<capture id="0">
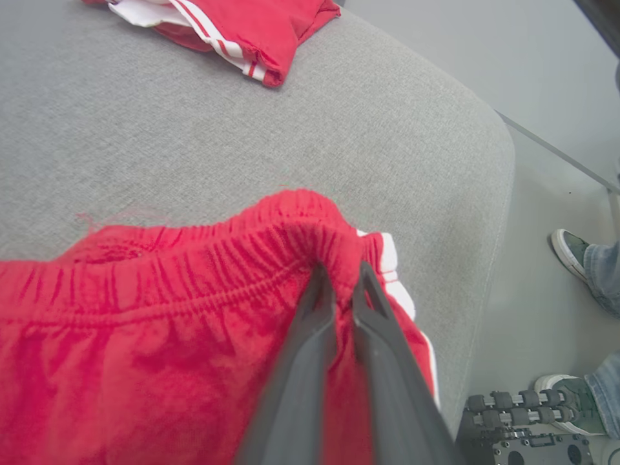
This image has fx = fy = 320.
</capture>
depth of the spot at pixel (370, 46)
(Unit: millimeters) 369
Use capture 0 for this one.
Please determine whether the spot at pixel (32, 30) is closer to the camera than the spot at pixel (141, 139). no
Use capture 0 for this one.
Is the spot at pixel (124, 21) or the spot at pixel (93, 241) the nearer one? spot at pixel (93, 241)
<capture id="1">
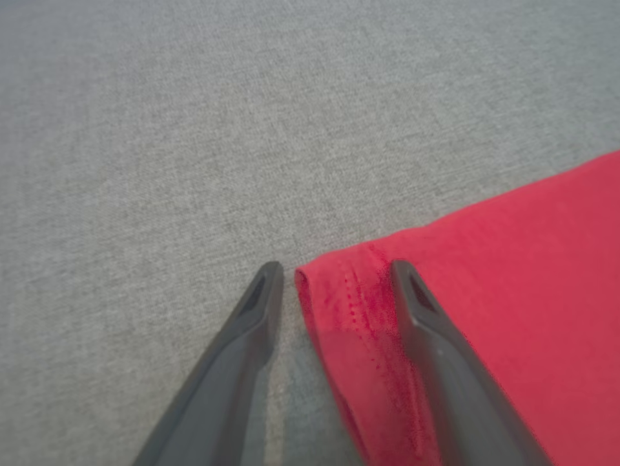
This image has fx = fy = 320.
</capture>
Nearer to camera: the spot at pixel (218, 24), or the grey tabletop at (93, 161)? grey tabletop at (93, 161)
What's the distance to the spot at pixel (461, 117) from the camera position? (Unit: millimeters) 121
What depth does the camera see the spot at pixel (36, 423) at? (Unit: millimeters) 85
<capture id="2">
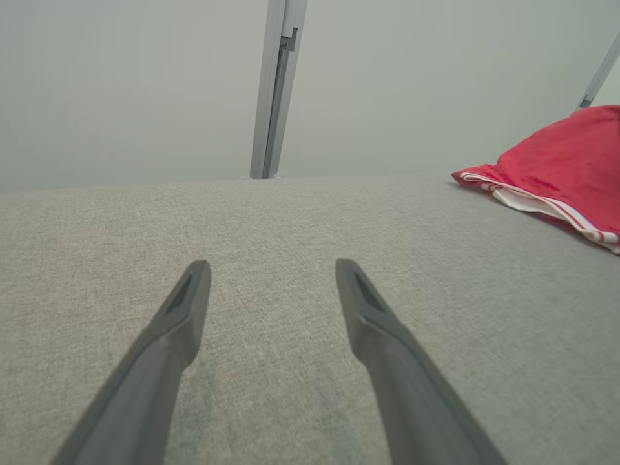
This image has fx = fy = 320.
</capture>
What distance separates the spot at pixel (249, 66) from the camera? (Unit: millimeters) 518
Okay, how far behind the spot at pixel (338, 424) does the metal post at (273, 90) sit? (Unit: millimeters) 459
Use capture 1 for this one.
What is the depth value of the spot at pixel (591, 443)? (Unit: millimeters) 73
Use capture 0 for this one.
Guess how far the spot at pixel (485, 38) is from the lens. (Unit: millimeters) 785
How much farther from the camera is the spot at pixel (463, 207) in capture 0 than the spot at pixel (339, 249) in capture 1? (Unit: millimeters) 169
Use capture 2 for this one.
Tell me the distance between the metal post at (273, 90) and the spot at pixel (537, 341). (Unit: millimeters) 538
